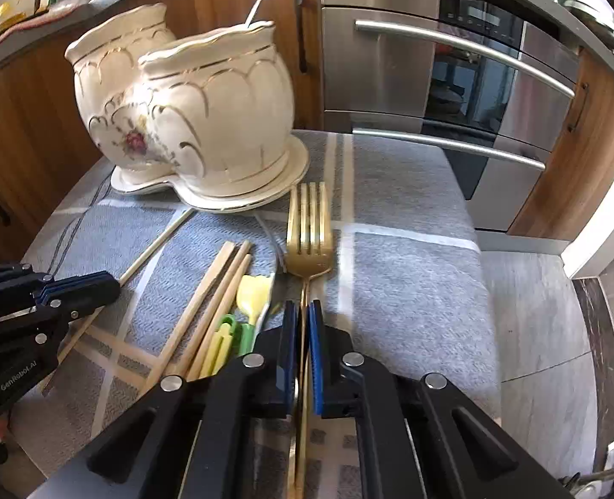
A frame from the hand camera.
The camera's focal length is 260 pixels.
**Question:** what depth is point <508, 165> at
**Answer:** approximately 47.6 cm

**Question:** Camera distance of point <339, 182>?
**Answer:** approximately 19.3 cm

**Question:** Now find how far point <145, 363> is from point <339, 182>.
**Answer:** approximately 17.8 cm

